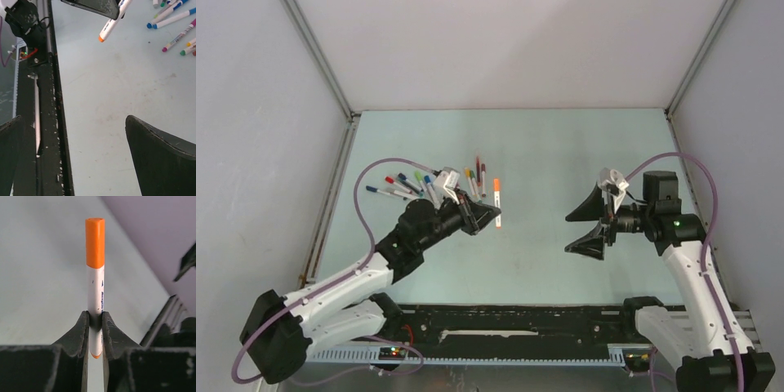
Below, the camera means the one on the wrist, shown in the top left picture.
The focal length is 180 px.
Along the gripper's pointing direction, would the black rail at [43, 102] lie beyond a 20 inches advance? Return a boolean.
False
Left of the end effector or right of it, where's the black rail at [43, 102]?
I'm going with left.
